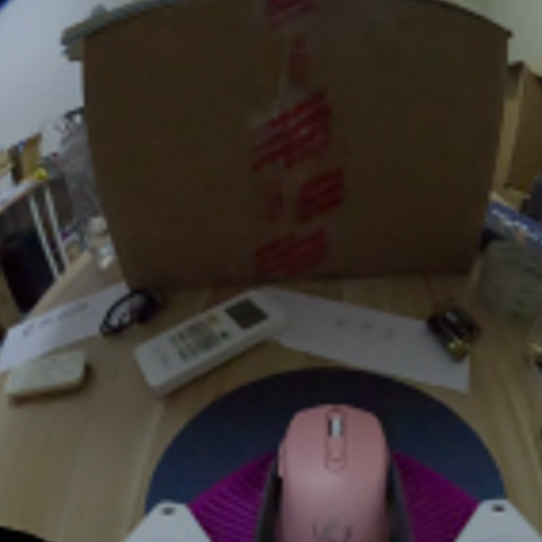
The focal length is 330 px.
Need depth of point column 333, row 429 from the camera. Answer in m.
About 0.135 m.
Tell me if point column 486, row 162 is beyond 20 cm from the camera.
Yes.
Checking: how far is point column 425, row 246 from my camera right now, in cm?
Depth: 33.7 cm.
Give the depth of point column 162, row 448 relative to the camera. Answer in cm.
Depth: 20.4 cm.
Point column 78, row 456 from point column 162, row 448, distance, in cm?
Somewhere around 7.9 cm.
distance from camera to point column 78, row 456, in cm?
Its depth is about 19.8 cm.
